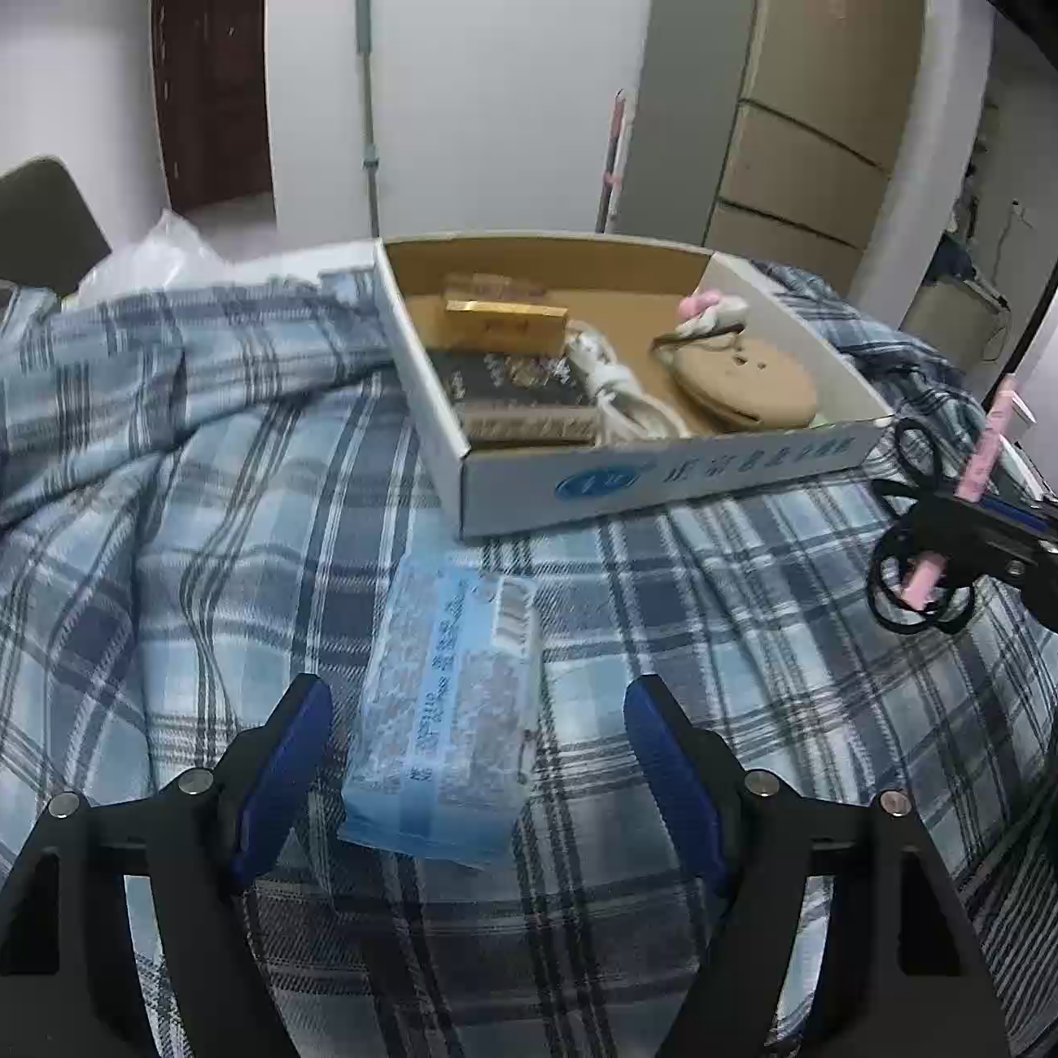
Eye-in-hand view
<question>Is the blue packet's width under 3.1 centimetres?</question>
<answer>No</answer>
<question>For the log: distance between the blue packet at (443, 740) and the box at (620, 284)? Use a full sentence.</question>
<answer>Measured in 3D, the distance from the blue packet at (443, 740) to the box at (620, 284) is 31.0 centimetres.</answer>
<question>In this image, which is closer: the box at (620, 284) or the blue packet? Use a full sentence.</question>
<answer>From the camera's viewpoint, the closer of the box at (620, 284) and the blue packet is the blue packet.</answer>
